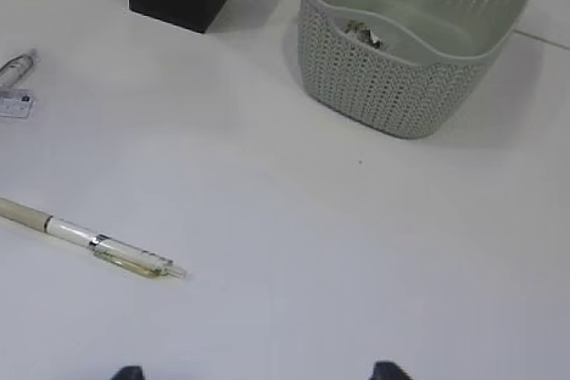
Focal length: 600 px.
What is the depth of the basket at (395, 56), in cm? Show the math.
Physical size ≈ 14.3 cm
Edge pixels: (300, 62), (492, 62)
Size in the image = 492 - 300 = 192 px
Distance from the camera = focal length × physical size / size in the image = 600 × 14.3 / 192 = 44.7 cm
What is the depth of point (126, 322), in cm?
36.5
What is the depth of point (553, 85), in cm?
55.0
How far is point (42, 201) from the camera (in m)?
0.41
